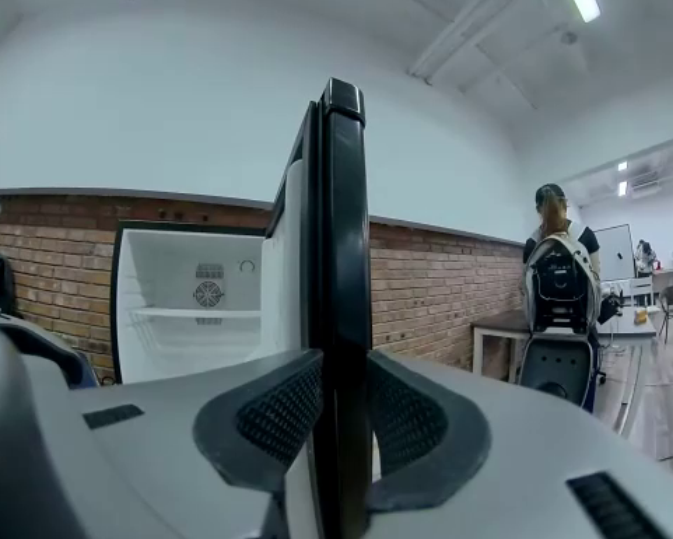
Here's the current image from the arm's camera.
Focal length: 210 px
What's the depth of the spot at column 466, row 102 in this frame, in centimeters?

It's 160 cm away.

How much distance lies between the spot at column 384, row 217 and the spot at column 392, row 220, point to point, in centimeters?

Approximately 7 cm.

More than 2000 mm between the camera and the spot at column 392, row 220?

No

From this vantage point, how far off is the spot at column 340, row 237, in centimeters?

12 cm or so.

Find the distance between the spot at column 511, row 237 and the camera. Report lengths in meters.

The depth is 1.65 m.

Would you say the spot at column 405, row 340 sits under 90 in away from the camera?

Yes

